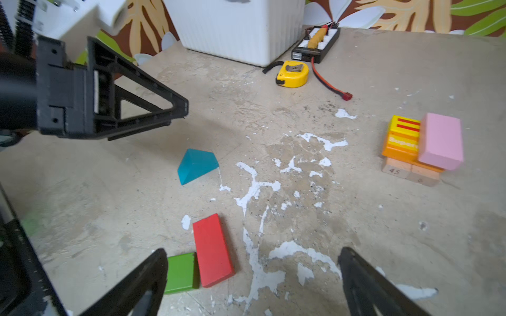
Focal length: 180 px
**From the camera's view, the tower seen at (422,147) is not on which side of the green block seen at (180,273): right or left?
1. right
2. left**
2

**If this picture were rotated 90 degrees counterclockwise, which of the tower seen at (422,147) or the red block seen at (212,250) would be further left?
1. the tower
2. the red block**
1

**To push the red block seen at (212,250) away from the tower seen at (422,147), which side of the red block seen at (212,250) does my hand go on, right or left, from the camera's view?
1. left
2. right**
2

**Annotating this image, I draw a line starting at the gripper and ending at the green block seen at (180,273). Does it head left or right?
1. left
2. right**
1

